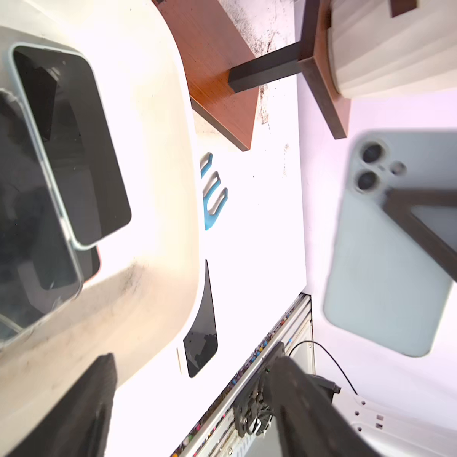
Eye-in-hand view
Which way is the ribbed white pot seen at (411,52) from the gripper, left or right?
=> Compared with the jaws, the ribbed white pot seen at (411,52) is off to the right.
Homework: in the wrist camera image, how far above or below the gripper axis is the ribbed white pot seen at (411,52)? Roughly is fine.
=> In the gripper's frame, the ribbed white pot seen at (411,52) sits relative to its pointing line, up or down, at 11cm up.
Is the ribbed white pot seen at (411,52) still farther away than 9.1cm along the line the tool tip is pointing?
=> Yes.
